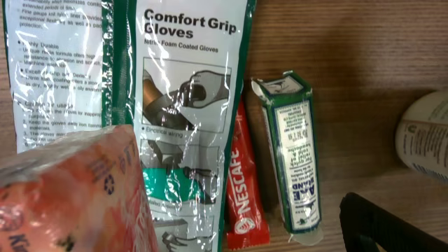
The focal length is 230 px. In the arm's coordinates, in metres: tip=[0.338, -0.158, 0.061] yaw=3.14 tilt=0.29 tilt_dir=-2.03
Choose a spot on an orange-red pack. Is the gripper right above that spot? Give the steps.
Orange-red pack: pixel (71, 196)
Where the gripper would land: (212, 163)
Error right in the image ≈ -0.039 m
Error up in the image ≈ 0.026 m (as if seen from straight overhead; perspective puts the point's pixel below the landing spot)
Image right, in the arm's axes = (cos(yaw), sin(yaw)) = (cos(3.14), sin(3.14)) = (-1.000, 0.002)
Image up, in the arm's axes = (-sin(yaw), cos(yaw)) = (-0.002, -1.000)
Move = error right × image right + error up × image up = -0.039 × (-1.000, 0.002) + 0.026 × (-0.002, -1.000) = (0.039, -0.026) m
Goal = tip + move = (0.338, -0.158) + (0.039, -0.026) = (0.377, -0.184) m
Length of the move = √(0.039² + (-0.026)²) = 0.047 m
Lined up (within 0.02 m)? 0.047 ≥ 0.02, so no
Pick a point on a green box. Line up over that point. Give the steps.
Green box: pixel (293, 154)
Where the gripper would land: (212, 163)
Error right in the image ≈ 0.047 m
Error up in the image ≈ 0.009 m
Image right, in the arm's axes = (cos(yaw), sin(yaw)) = (cos(3.14), sin(3.14)) = (-1.000, 0.002)
Image up, in the arm's axes = (-sin(yaw), cos(yaw)) = (-0.002, -1.000)
Move = error right × image right + error up × image up = 0.047 × (-1.000, 0.002) + 0.009 × (-0.002, -1.000) = (-0.047, -0.009) m
Goal = tip + move = (0.338, -0.158) + (-0.047, -0.009) = (0.291, -0.167) m
Length of the move = √((-0.047)² + (-0.009)²) = 0.048 m
Lined up already (within 0.02 m)? 0.048 ≥ 0.02, so no
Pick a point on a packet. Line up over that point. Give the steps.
Packet: pixel (185, 105)
Where the gripper would land: (212, 163)
Error right in the image ≈ -0.016 m
Error up in the image ≈ 0.037 m
Image right, in the arm's axes = (cos(yaw), sin(yaw)) = (cos(3.14), sin(3.14)) = (-1.000, 0.002)
Image up, in the arm's axes = (-sin(yaw), cos(yaw)) = (-0.002, -1.000)
Move = error right × image right + error up × image up = -0.016 × (-1.000, 0.002) + 0.037 × (-0.002, -1.000) = (0.016, -0.037) m
Goal = tip + move = (0.338, -0.158) + (0.016, -0.037) = (0.354, -0.195) m
Length of the move = √(0.016² + (-0.037)²) = 0.040 m
Lined up already (within 0.02 m)? 0.040 ≥ 0.02, so no
